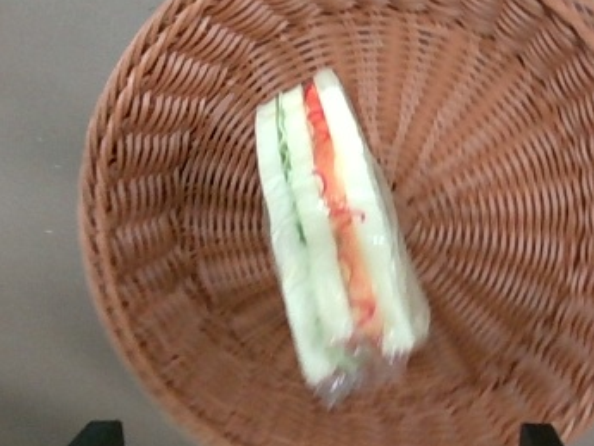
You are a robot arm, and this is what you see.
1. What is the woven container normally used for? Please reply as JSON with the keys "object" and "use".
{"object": "wicker basket", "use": "holding or carrying things such as food"}
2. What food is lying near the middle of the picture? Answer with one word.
Sandwich
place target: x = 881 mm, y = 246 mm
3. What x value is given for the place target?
881 mm
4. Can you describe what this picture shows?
A plastic-wrapped sandwich with green and red-orange fillings lies in a round reddish-brown wicker basket on a grey surface.
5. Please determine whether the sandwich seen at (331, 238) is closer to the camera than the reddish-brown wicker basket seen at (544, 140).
Yes.
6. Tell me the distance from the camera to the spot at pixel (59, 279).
41.0 centimetres.
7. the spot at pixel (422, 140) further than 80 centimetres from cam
No.
